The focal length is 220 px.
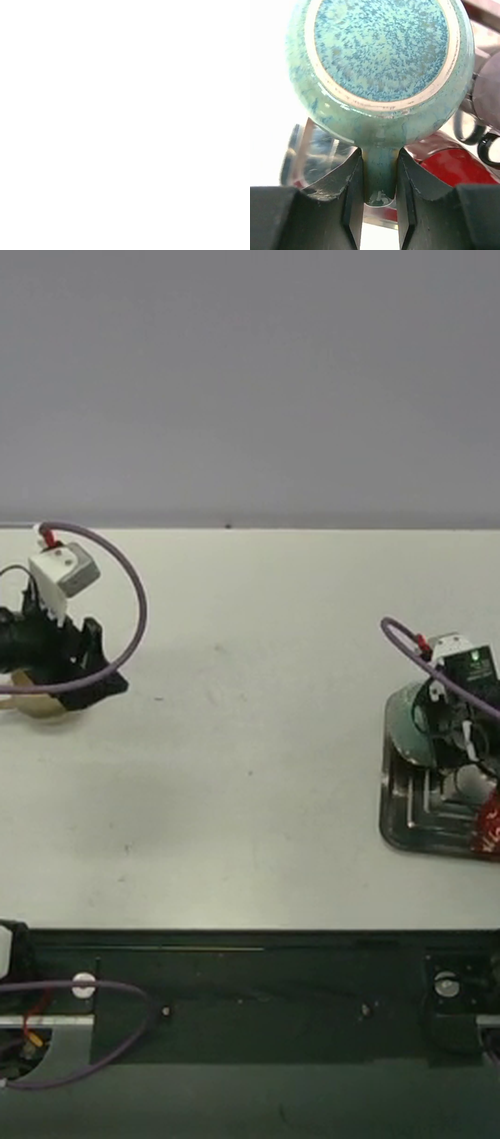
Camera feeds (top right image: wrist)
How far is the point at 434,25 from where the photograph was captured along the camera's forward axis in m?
0.104

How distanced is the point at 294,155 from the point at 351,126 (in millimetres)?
146

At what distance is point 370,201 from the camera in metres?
0.125

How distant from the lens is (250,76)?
8.05 inches

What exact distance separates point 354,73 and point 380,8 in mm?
35

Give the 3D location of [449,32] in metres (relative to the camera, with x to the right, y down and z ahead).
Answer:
(0.037, -0.046, 0.104)

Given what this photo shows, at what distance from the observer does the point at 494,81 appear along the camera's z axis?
0.613ft

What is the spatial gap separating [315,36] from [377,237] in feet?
0.828

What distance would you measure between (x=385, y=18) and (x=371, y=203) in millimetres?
99

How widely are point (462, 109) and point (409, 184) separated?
17.1 centimetres

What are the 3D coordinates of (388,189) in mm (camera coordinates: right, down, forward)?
(8, 37, 123)

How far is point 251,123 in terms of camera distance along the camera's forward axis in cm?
21.8

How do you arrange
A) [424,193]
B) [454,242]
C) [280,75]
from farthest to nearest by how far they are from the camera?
[280,75] > [424,193] > [454,242]

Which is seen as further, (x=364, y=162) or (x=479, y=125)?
(x=479, y=125)

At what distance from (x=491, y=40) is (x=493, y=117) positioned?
0.258 ft

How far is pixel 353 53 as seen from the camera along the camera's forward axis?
0.332 ft

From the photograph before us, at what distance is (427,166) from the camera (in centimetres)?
20.9

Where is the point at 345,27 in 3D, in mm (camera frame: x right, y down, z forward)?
(-14, -46, 102)

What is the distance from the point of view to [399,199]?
107 mm

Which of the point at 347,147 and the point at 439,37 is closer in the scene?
the point at 439,37

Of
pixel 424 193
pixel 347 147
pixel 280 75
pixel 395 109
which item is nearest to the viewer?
pixel 424 193

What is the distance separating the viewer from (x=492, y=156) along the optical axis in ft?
0.807

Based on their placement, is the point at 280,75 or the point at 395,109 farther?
the point at 280,75
